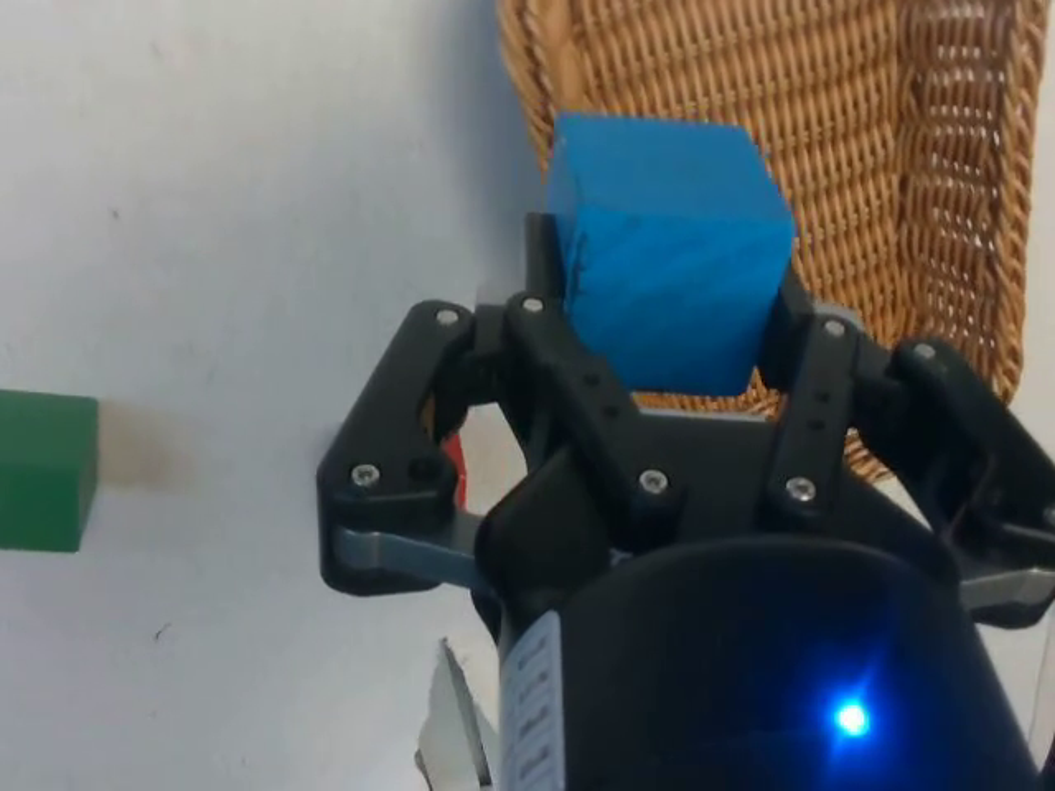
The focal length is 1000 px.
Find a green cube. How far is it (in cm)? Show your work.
Location: (50, 432)
Opposite edges: (49, 396), (49, 549)
Size in the image = 549 − 396 = 153 px
Actual size ≈ 6.7 cm
Depth = focal length × actual size / size in the image = 1000 × 6.7 / 153 = 43.8 cm
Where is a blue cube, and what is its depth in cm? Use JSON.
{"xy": [676, 223], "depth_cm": 18.4}
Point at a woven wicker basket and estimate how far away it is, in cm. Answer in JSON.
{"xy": [887, 111], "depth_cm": 42.9}
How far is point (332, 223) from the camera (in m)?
0.426
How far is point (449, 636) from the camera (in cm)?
59.1
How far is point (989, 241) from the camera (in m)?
0.426
